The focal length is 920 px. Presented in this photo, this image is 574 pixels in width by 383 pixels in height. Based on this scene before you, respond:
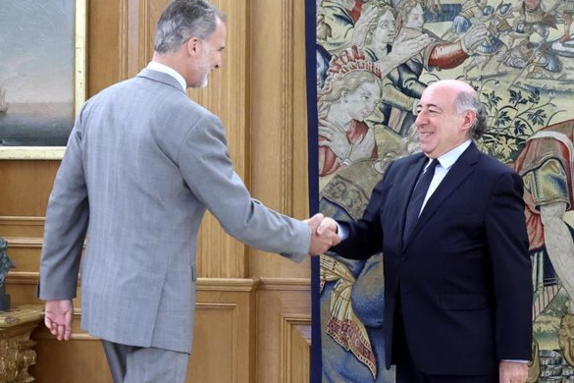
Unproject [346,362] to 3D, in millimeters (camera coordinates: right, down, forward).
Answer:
(292, 836, 4498)

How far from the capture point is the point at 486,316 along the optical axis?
3.23 m

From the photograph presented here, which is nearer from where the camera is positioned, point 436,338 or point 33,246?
point 436,338

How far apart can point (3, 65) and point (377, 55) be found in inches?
78.7

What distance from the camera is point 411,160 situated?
362 centimetres

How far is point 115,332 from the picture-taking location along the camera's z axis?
2.87 meters

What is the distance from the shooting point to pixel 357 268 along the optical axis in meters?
4.51

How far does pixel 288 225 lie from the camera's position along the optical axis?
3176 mm

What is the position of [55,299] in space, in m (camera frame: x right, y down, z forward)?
(-0.78, 0.36, 3.10)

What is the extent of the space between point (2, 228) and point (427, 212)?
103 inches

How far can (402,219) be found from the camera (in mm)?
3400

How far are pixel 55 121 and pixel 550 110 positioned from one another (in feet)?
8.25

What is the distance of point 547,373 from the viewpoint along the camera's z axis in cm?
433

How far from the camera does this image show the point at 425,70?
4420 millimetres

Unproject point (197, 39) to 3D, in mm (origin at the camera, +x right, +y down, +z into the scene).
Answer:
(-297, -504, 3052)

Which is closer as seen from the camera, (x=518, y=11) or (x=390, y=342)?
(x=390, y=342)

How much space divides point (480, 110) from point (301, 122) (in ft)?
4.48

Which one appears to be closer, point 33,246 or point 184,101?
point 184,101

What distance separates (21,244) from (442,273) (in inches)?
101

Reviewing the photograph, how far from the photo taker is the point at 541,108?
4.33 m

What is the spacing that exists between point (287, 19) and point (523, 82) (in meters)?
1.19
